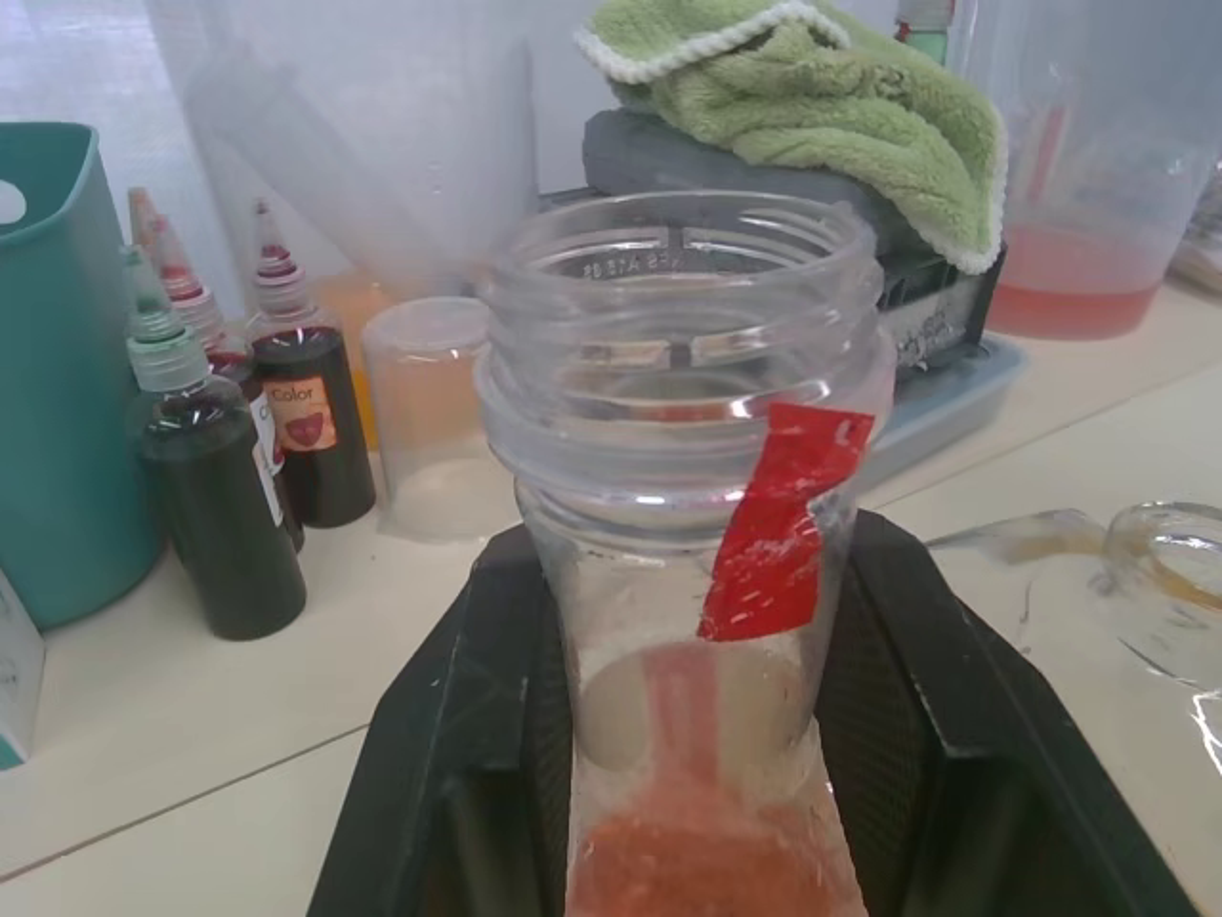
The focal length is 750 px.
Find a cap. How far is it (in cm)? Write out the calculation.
Position in the image: (167, 358)
Edges: (126, 276), (181, 387)
Span in the image = sqrt((181 - 126)**2 + (387 - 276)**2) = 124 px
Physical span ~ 3.8 cm
Distance = focal length * physical span / span in the image = 750 * 3.8 / 124 = 23.0 cm
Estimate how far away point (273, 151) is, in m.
0.31
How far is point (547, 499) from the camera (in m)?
0.07
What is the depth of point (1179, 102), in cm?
43.2
